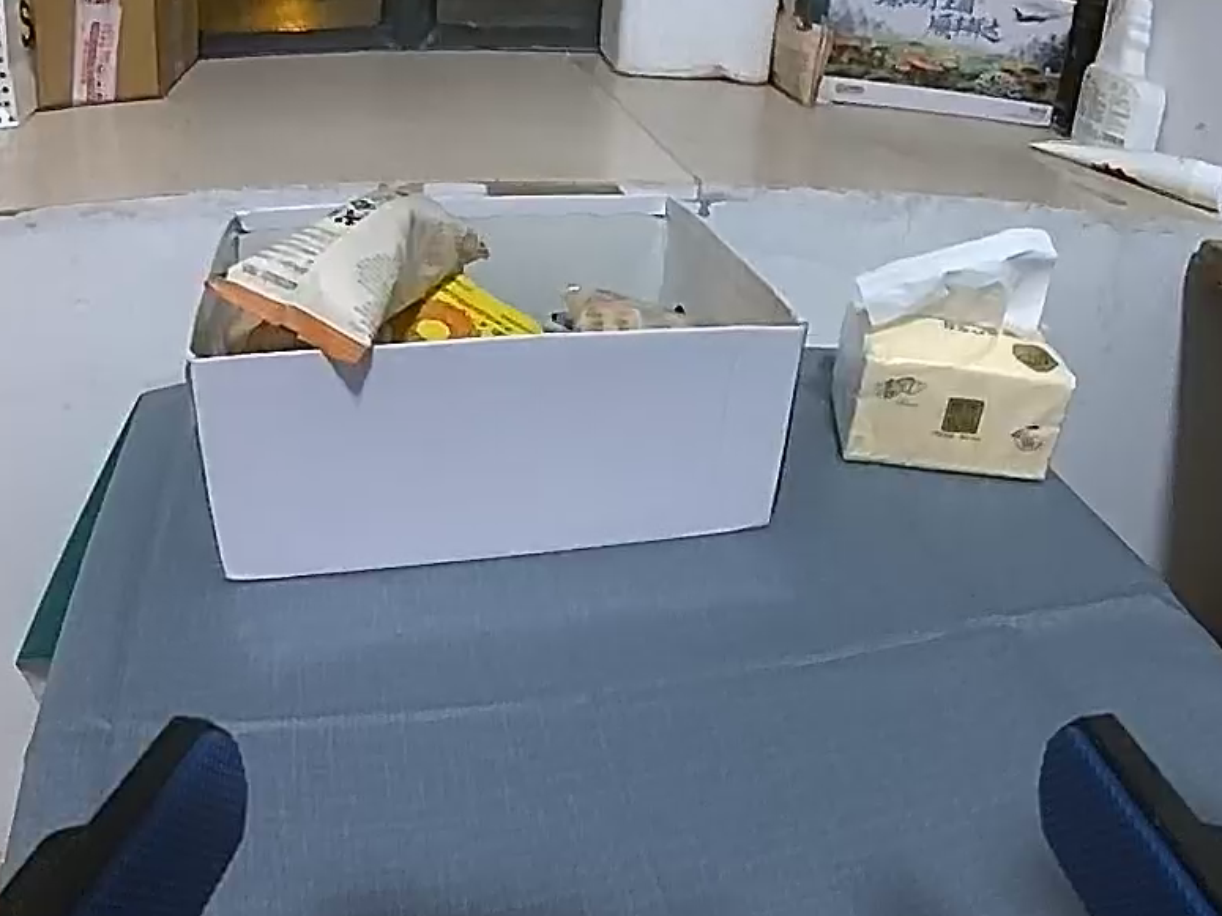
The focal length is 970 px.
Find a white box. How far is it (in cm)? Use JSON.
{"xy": [540, 442], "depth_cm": 44.6}
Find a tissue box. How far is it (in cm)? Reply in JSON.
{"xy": [924, 393], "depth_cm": 55.0}
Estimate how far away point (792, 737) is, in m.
0.390
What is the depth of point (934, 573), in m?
0.496
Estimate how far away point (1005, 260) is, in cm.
53.8
